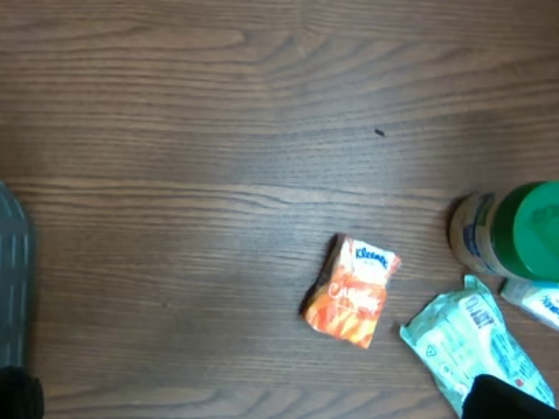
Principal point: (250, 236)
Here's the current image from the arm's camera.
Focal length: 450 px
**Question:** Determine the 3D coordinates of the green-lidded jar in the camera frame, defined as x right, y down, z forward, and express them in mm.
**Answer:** (176, -2, 277)

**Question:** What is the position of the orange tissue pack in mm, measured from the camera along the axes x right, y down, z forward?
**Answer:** (72, 43, 327)

